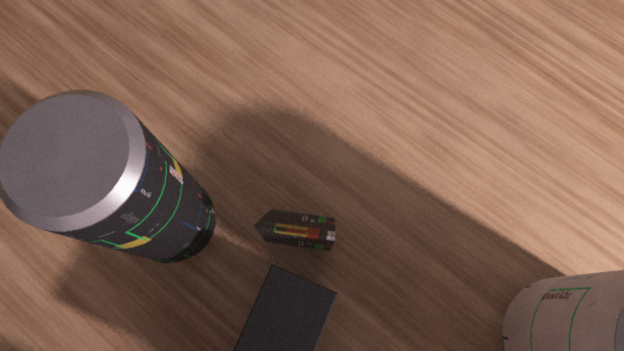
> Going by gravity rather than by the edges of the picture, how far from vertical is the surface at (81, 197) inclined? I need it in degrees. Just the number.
90
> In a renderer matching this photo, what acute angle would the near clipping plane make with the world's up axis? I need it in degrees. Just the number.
74
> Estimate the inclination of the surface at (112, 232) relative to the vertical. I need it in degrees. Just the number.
0
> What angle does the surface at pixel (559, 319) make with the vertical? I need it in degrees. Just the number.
0
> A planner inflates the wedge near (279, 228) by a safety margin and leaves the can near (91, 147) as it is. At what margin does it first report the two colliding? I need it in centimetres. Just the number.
3.2
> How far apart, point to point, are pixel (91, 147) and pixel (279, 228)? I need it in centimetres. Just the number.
9.7
